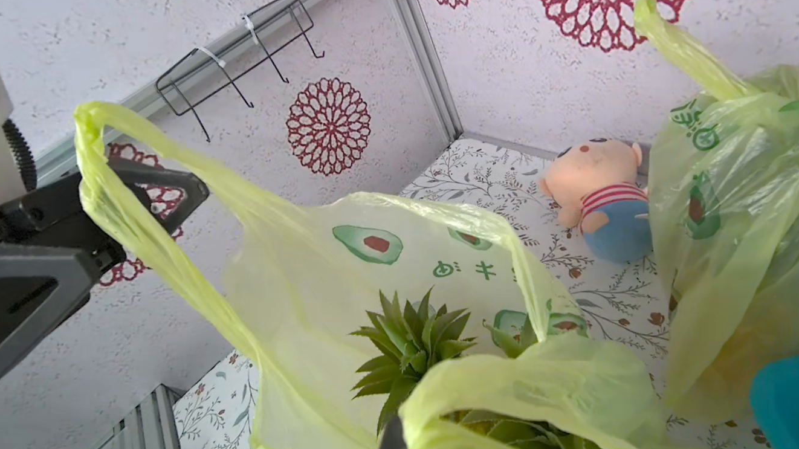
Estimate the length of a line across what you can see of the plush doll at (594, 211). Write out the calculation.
Physical size ~ 14.7 cm
Edge pixels: (587, 141), (600, 258)
Size in pixels = sqrt((600 - 587)**2 + (258 - 141)**2) = 118 px
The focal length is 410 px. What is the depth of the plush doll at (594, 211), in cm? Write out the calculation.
Distance = focal length * physical size / size in pixels = 410 * 14.7 / 118 = 51.1 cm
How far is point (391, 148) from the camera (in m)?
0.86
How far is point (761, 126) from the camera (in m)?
0.28
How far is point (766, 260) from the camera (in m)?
0.28
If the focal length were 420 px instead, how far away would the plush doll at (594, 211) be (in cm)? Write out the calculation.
Distance = focal length * physical size / size in pixels = 420 * 14.7 / 118 = 52.3 cm
